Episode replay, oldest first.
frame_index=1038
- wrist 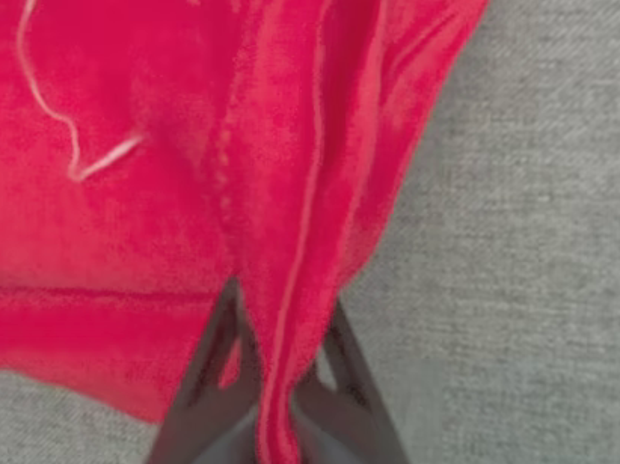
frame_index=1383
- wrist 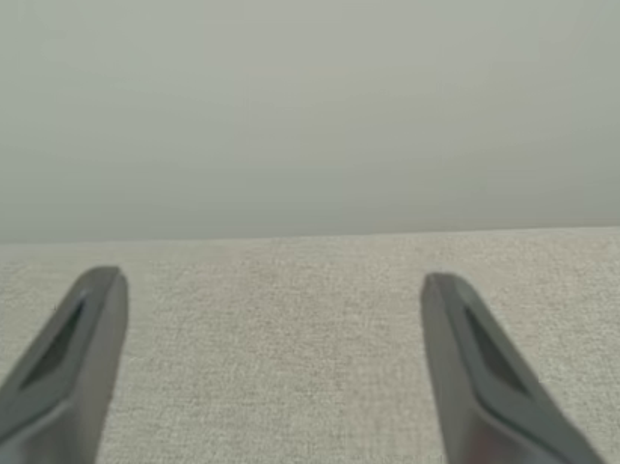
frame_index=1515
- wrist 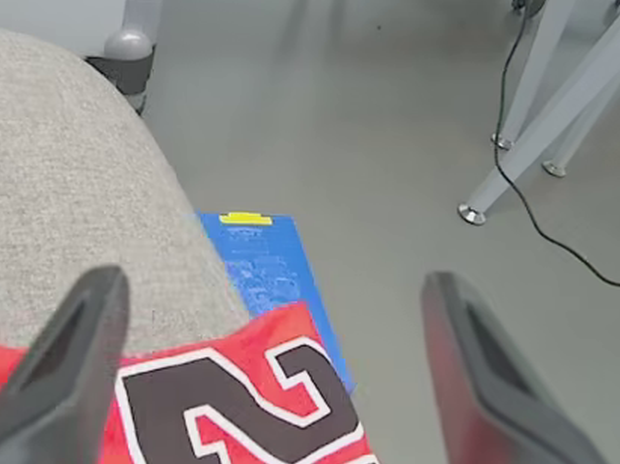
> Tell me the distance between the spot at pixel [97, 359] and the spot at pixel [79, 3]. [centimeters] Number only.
57.7
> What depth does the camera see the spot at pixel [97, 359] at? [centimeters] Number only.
9.2
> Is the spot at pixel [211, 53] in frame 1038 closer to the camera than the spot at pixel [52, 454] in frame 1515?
no
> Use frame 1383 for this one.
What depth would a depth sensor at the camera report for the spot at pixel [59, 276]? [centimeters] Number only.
48.4
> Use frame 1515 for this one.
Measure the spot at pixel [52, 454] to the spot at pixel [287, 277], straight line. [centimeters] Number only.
62.2
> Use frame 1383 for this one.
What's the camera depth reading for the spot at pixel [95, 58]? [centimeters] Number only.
68.3
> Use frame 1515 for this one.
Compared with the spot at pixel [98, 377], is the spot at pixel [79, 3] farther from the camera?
yes
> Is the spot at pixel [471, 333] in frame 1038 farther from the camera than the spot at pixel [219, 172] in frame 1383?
no
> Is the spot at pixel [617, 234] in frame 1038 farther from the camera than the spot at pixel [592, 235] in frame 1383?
no
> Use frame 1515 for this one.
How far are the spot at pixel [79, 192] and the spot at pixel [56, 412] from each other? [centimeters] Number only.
26.1
